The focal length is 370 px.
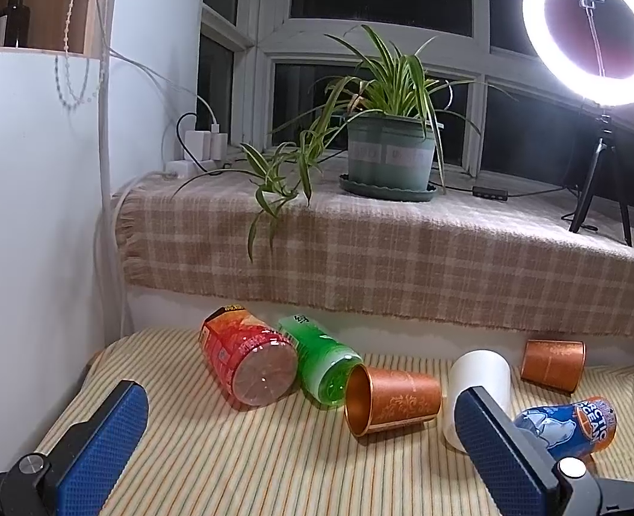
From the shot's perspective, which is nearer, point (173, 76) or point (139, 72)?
point (139, 72)

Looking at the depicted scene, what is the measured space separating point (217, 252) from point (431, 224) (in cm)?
26.5

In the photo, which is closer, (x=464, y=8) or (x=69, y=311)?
(x=69, y=311)

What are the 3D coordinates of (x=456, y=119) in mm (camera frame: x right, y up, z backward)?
(454, 453, -1090)

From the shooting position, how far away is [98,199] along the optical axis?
17.45 inches

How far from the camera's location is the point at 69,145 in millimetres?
367

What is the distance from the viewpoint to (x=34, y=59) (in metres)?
0.27

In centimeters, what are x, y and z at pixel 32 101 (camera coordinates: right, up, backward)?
(-30.4, 17.8, -28.8)

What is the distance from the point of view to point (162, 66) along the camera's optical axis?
0.53m

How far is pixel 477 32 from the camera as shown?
0.95 m

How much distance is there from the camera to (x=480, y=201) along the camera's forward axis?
0.59m

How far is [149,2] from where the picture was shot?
0.45 metres

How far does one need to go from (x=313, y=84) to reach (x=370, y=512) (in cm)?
115.9

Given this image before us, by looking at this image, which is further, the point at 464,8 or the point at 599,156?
the point at 464,8

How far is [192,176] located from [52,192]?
0.864 feet

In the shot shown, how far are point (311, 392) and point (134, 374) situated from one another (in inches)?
8.60

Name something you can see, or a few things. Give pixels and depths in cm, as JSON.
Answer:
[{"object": "potted plant", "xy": [390, 145], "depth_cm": 48.9}, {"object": "red can", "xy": [250, 363], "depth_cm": 35.1}, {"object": "white cup", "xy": [481, 369], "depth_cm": 34.7}, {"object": "green can", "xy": [319, 362], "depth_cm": 37.3}, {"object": "copper cup", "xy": [391, 399], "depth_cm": 32.3}]

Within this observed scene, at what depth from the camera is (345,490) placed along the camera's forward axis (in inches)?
10.94
